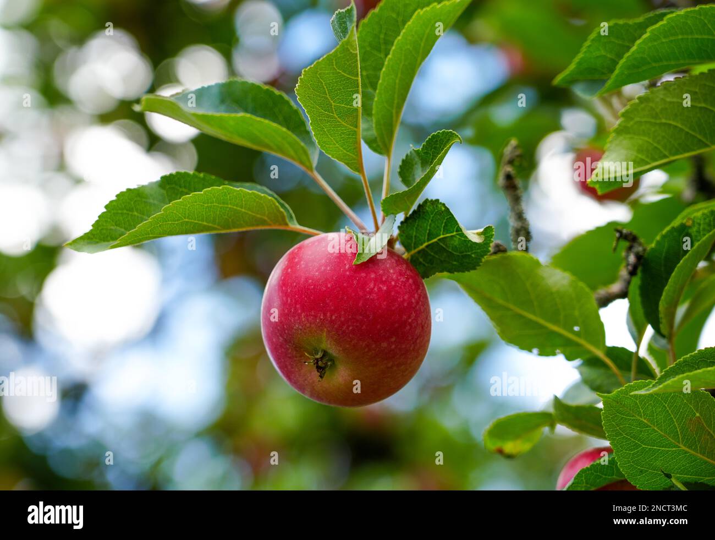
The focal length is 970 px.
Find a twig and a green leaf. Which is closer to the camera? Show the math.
Twig: at (515, 196), depth ~ 47.2 cm
Green leaf: at (185, 211), depth ~ 37.3 cm
Comparison: 37.3 < 47.2
Answer: green leaf
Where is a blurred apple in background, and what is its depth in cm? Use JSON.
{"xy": [585, 463], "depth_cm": 44.6}
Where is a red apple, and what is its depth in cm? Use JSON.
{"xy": [345, 321], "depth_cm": 38.7}
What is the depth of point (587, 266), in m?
0.538
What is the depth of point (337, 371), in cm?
40.3
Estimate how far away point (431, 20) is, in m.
0.378
